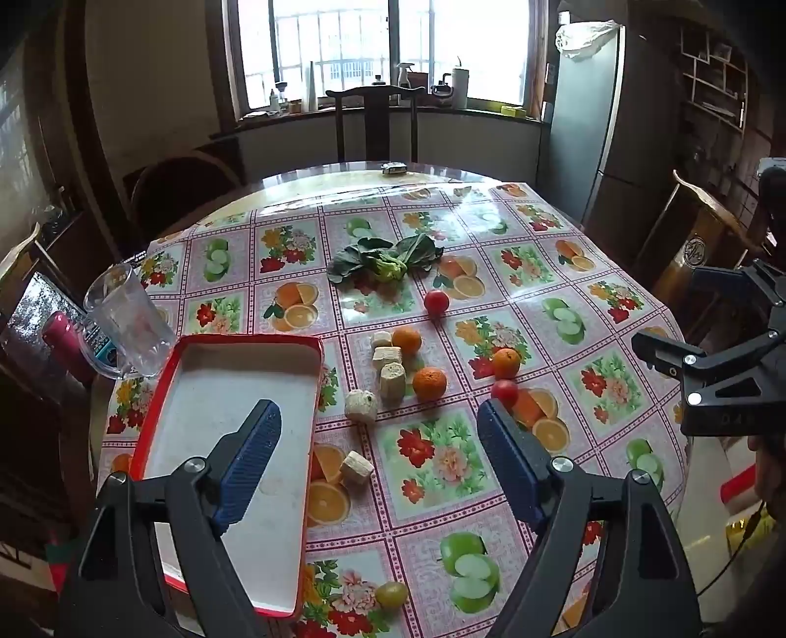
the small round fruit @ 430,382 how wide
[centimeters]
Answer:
3.6
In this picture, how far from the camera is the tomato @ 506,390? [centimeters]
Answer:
29.8
